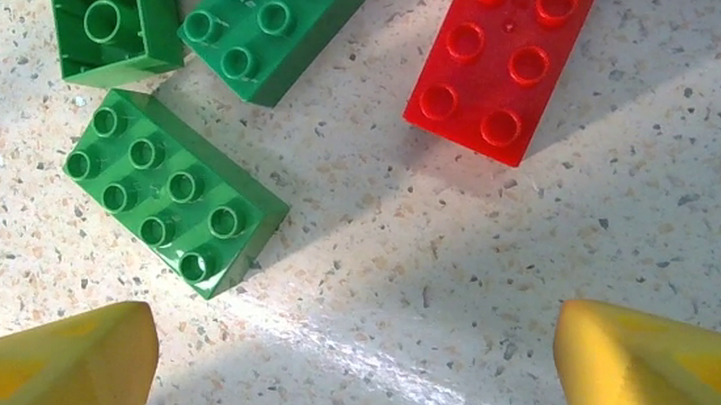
Is the green brick at (175, 192) placed to the left of the hand? Yep.
In this photo, is the gripper on the left or the right side of the red brick at (515, 28)? Left.
With respect to the picture, does the green brick at (175, 192) head down or up to reach the red brick at (515, 28)? Up.
